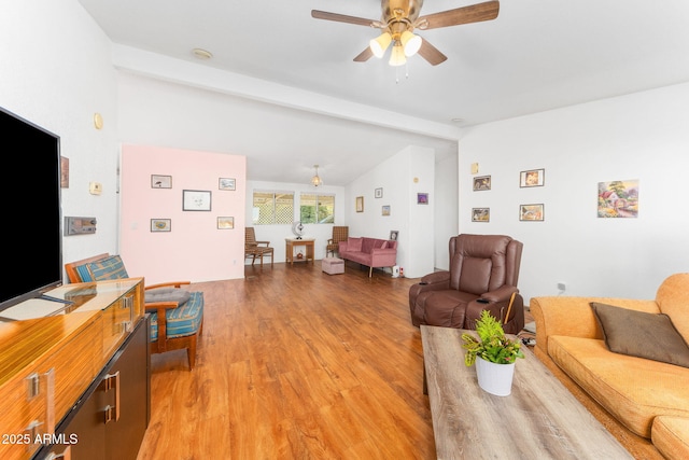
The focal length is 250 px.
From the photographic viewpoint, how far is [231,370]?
2.07 meters

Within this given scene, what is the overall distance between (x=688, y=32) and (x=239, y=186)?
19.4 ft

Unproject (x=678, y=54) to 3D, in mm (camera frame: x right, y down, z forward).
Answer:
(3056, -1604, 2309)

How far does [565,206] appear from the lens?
3502 millimetres

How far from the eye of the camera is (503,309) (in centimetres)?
235

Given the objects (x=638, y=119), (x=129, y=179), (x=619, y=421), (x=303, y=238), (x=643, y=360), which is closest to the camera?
(x=619, y=421)

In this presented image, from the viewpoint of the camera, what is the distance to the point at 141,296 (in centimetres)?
145

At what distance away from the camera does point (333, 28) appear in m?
2.14

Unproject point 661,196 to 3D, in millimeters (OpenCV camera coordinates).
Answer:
(3570, -376, 2844)

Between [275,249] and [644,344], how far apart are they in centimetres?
687

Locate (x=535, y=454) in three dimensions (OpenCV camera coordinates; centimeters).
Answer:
(66, 77, 87)

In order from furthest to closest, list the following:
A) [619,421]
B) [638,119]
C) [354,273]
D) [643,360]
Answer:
[354,273] > [638,119] > [643,360] > [619,421]

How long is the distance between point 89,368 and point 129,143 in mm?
4972

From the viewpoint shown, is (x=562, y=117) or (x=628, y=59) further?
(x=562, y=117)

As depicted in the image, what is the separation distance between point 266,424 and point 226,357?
37.0 inches

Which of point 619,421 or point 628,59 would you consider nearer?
point 619,421

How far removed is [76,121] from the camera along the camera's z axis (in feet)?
5.97

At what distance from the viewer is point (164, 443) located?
138cm

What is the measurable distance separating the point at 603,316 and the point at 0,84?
362cm

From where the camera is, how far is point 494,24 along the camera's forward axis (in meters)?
2.05

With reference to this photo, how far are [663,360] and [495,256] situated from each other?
139cm

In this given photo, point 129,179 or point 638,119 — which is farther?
point 129,179

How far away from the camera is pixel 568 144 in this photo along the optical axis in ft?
11.3
